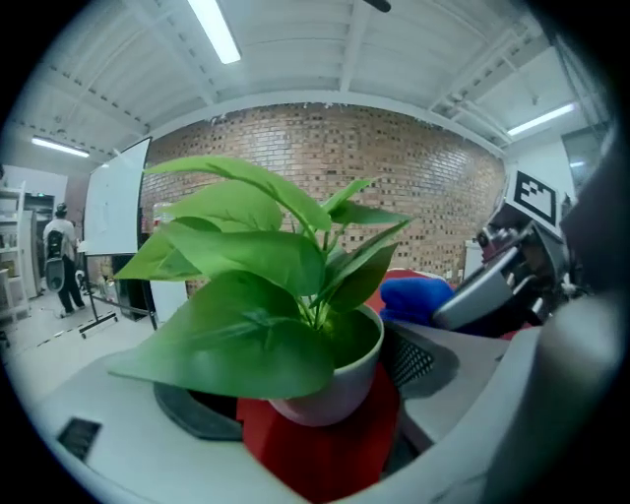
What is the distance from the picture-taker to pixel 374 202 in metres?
1.617

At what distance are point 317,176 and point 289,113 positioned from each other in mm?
997

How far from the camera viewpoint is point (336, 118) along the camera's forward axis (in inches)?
60.76

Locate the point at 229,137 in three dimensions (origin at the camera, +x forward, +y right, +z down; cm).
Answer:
(151.0, -111.1, -144.5)

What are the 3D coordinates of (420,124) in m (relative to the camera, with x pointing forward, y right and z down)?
(1.588, 1.585, -1.887)

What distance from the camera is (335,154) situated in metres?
1.568

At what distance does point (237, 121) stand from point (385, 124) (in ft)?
6.501

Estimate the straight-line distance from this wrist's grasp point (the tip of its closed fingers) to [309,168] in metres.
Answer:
1.744

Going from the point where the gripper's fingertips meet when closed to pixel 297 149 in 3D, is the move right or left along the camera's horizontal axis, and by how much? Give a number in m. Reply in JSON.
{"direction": "left", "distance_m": 0.219}

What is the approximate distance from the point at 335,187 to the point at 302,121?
984mm

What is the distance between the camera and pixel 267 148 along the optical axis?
60.44 inches

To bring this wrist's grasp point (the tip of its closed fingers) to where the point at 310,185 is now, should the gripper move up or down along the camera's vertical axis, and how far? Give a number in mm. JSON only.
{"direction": "up", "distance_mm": 754}

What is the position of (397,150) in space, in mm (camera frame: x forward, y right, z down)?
(1595, 1052, -1284)

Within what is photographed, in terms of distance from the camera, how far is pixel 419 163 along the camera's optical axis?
5.309 ft

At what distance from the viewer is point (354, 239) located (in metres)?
1.628

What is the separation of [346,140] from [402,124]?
0.965 metres

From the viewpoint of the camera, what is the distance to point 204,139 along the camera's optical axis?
1495mm

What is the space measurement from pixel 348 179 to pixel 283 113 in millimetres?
1240

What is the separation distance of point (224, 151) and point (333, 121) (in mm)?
1413

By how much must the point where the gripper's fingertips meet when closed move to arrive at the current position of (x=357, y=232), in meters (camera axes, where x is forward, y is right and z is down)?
(1.514, 0.457, -0.234)

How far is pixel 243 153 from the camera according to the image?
1528 millimetres

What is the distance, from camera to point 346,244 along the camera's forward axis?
5.333 feet
